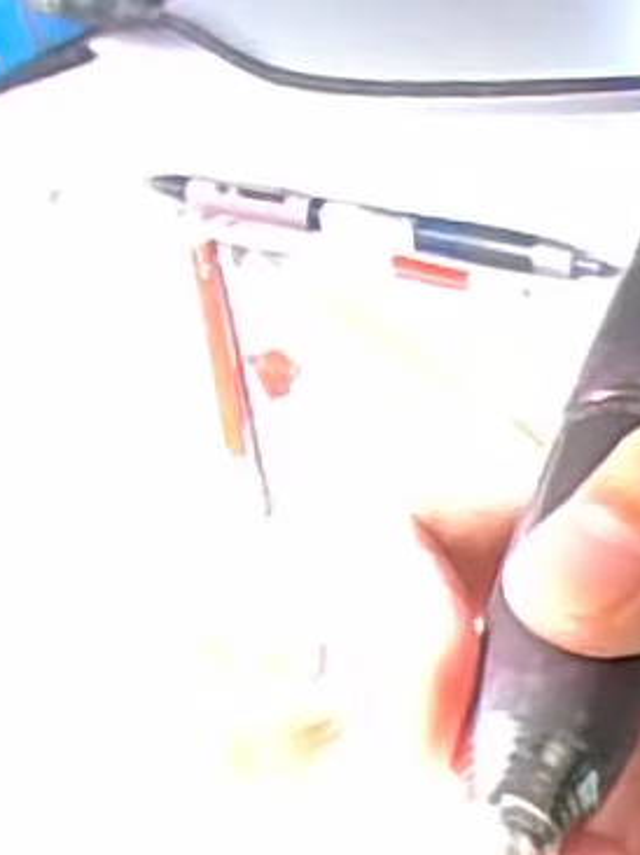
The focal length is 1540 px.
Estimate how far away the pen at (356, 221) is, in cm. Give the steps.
Edge pixels: (157, 191), (620, 270)
Physical size parallel to the image plane: about 13.3 cm
Size in pixels = sqrt((620 - 157)^2 + (270 - 191)^2) = 470 px
Depth = focal length * physical size / size in pixels = 1540 * 13.3 / 470 = 43.6 cm
